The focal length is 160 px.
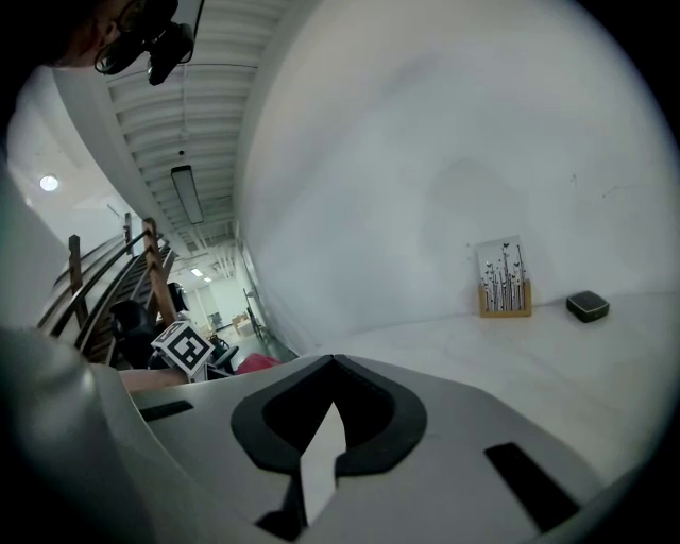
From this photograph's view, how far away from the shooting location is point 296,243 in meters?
0.821

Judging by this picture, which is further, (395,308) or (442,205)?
(395,308)

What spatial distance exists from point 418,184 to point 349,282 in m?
0.391

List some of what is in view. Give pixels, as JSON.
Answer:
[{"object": "card holder", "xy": [504, 277]}]

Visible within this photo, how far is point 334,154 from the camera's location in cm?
44.2

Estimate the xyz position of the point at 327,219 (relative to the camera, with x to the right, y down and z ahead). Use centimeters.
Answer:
(-3.9, -20.9, 57.0)

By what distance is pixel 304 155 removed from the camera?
1.793 ft

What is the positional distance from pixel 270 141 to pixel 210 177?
1456 millimetres

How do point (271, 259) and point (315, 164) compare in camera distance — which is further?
point (271, 259)

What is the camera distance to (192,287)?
9.297 ft

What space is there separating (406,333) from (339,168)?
502mm

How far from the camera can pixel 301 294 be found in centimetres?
100.0

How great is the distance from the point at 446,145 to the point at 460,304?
337 millimetres

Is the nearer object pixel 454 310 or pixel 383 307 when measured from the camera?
pixel 454 310

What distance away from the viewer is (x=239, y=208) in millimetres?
1735

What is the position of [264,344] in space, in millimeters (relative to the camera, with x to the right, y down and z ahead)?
(-1322, 1220, 2590)

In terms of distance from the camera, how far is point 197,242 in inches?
91.97

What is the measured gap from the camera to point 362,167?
0.388 metres
